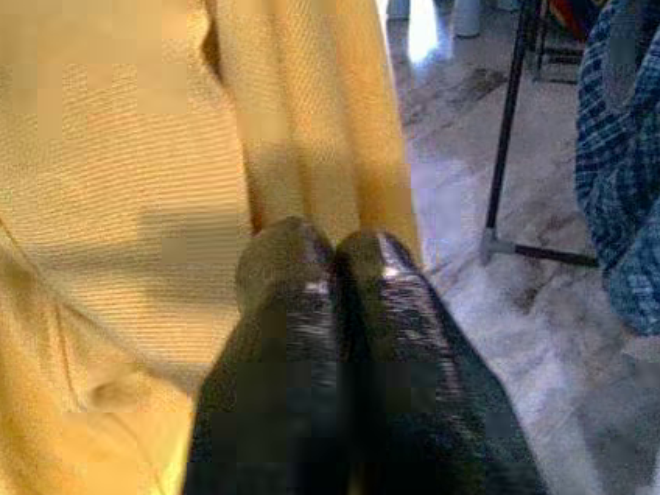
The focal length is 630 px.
camera depth of the spot at pixel 189,257 = 0.11m
3D distance between the spot at pixel 189,257 and the spot at pixel 243,112 = 0.03m
point-to-point distance the spot at pixel 156,178–the spot at pixel 153,273 = 0.02m
camera-to-spot at pixel 326,221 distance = 0.11m
proximity winner the spot at pixel 634,291 vs the spot at pixel 156,178 = the spot at pixel 156,178
